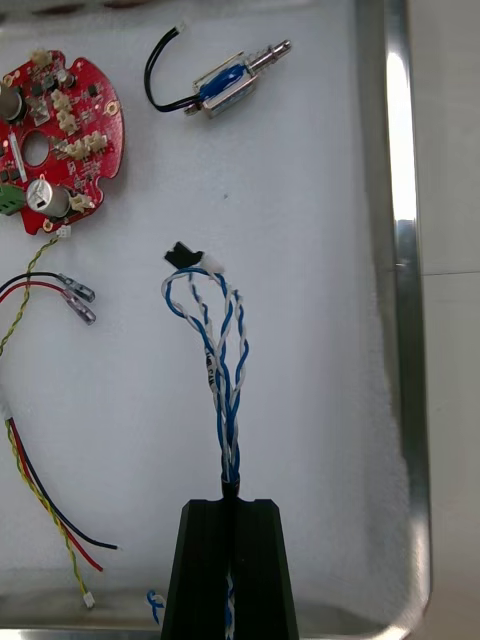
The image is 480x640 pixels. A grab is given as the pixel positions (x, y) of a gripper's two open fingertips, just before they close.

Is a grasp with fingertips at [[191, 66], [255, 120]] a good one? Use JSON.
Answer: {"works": true}

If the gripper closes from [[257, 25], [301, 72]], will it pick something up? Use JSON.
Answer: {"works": false, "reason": "slips"}

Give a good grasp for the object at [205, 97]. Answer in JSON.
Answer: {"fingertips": [[206, 47], [246, 123]]}

